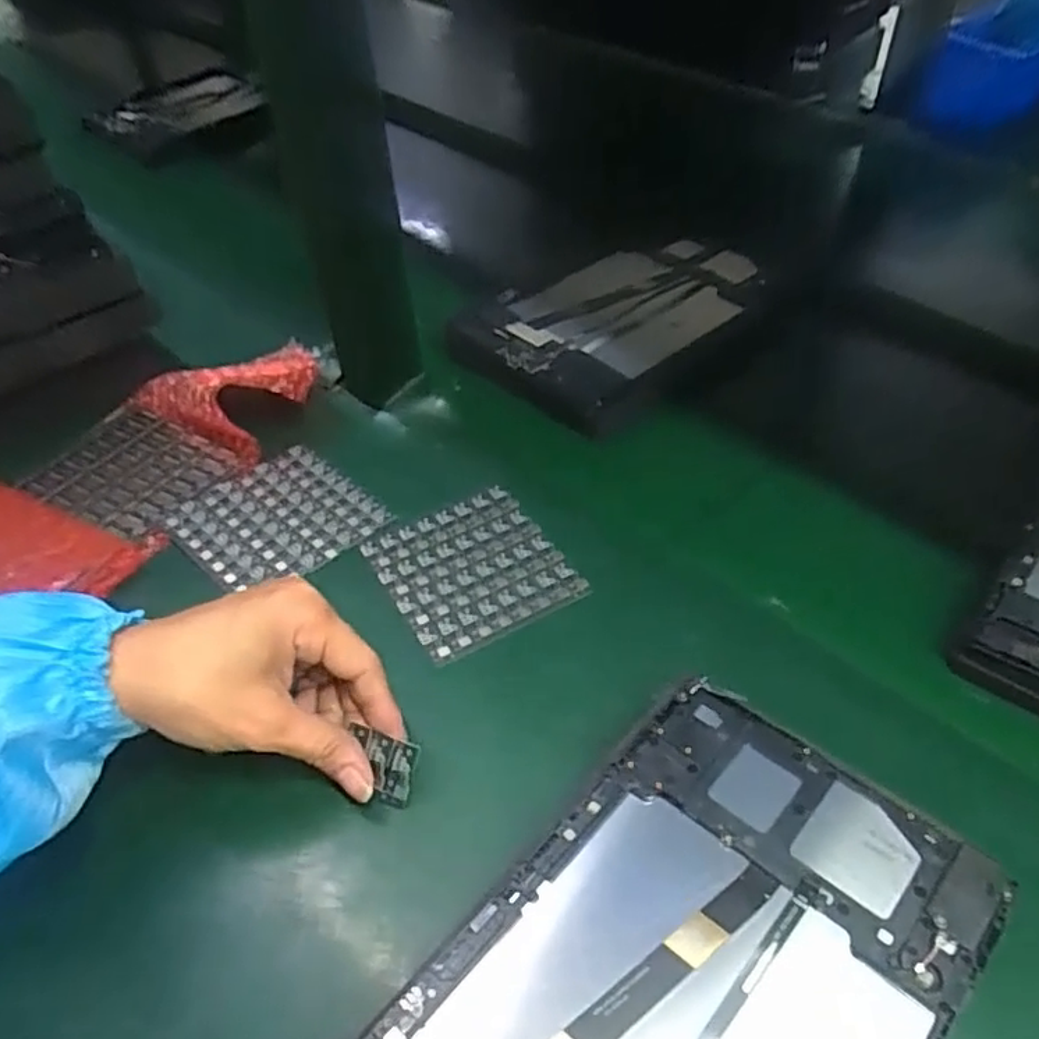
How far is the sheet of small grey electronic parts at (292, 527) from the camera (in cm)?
46.0
